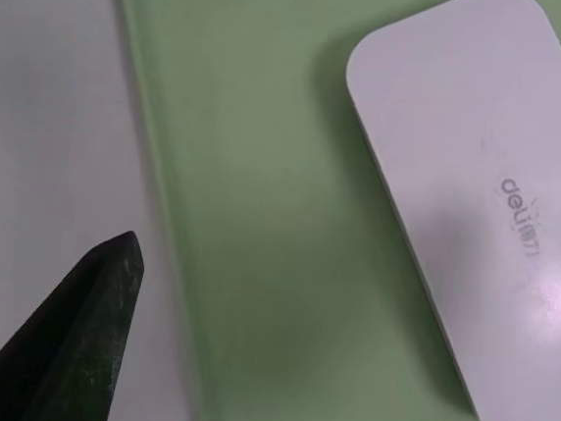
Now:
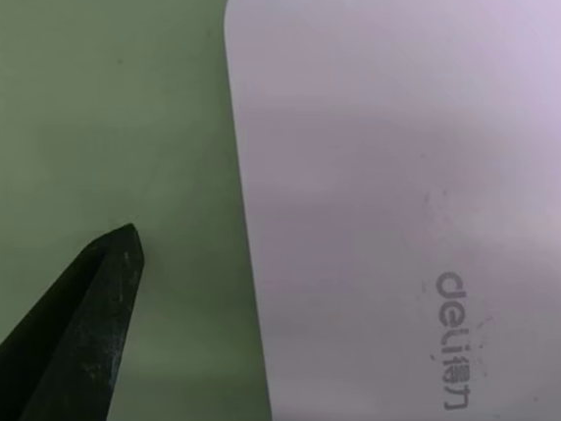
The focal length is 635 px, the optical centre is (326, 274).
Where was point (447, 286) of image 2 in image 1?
[507, 186]
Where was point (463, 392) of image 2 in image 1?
[535, 244]
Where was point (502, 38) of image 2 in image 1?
[498, 51]
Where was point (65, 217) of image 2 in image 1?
[265, 231]
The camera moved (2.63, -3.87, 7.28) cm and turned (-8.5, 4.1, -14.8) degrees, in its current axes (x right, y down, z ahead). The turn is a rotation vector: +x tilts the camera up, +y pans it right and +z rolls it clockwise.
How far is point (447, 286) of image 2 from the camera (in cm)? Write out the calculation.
In image 1: (507, 186)
Lens distortion: small
Without the rotation = (507, 186) rotated by (8.5, -4.1, 14.8) degrees = (492, 135)
Parallax in y = 135 - 286 = -151 px
Pixels from centre = 135 - 274 = -139 px
Depth = (focal length * move down - pixels from centre * move ahead) / parallax = (635 * (-3.87) - (-139) * 7.28) / (-151) = (-2457.45 - (-1011.92)) / (-151) = -1445.53 / (-151) = 9.6 cm
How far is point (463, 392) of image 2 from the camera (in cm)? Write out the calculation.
In image 1: (535, 244)
Lens distortion: small
Without the rotation = (535, 244) rotated by (8.5, -4.1, 14.8) degrees = (501, 200)
Parallax in y = 200 - 392 = -192 px
Pixels from centre = 200 - 274 = -74 px
Depth = (focal length * move down - pixels from centre * move ahead) / parallax = (635 * (-3.87) - (-74) * 7.28) / (-192) = (-2457.45 - (-538.72)) / (-192) = -1918.73 / (-192) = 10.0 cm
